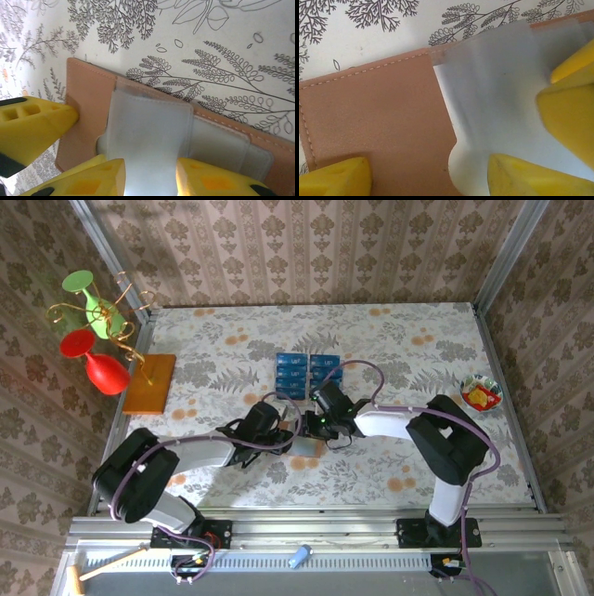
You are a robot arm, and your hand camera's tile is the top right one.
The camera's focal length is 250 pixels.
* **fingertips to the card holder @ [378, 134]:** 2.5 centimeters
